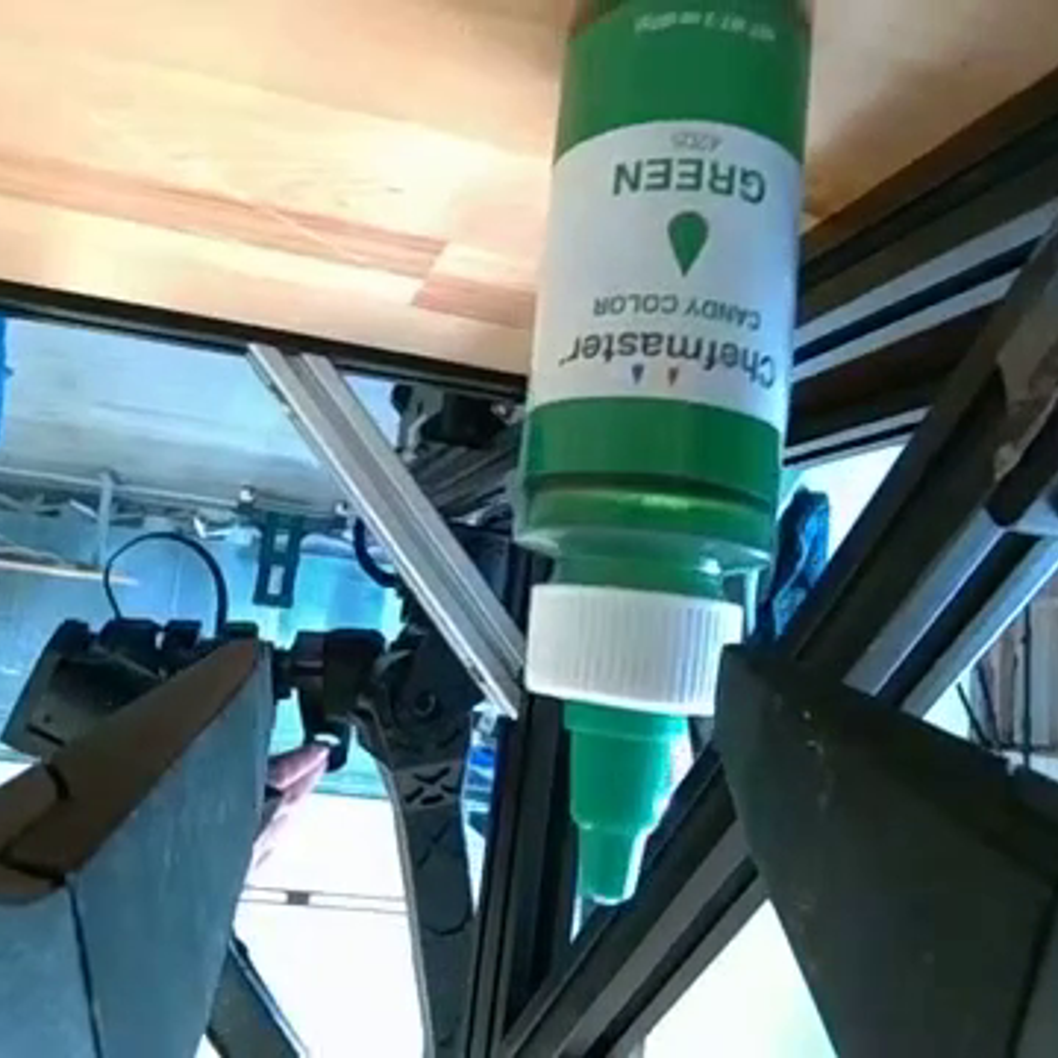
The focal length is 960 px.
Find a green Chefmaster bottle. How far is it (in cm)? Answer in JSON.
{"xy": [662, 351], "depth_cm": 11.8}
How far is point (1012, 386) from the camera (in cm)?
13.2
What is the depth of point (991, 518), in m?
0.136
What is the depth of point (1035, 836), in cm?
6.4
